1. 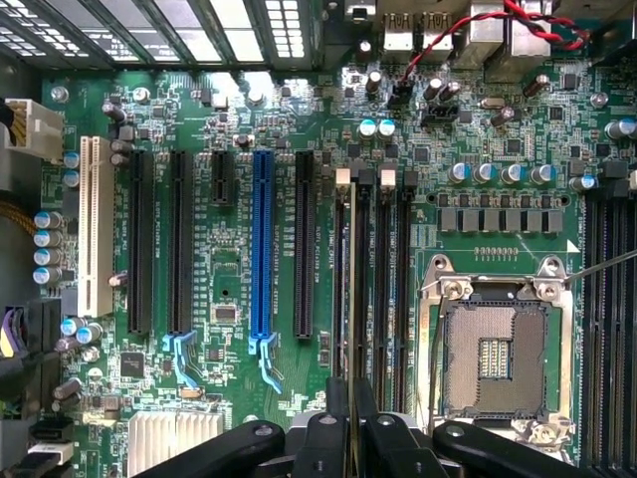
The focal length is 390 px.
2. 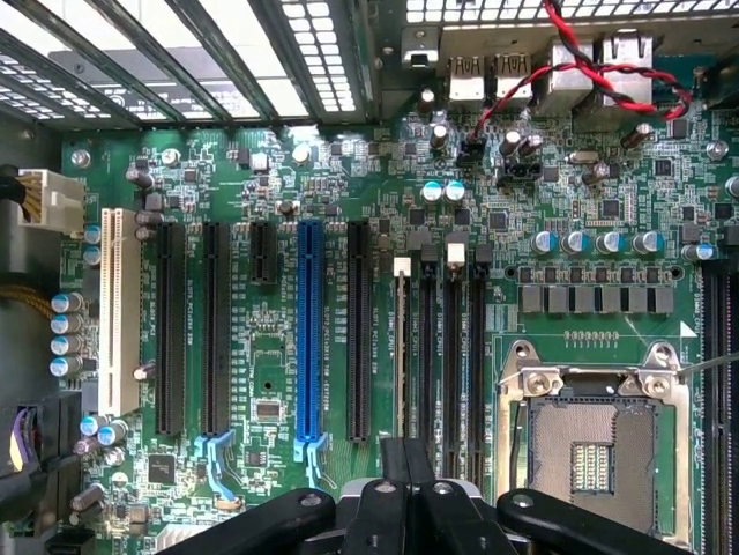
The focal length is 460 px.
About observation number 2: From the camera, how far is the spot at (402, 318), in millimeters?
185 millimeters
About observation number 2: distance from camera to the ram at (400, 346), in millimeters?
185 millimeters
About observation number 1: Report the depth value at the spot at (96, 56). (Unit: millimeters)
185 millimeters
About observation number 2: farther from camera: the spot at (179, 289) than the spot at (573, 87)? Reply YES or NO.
YES
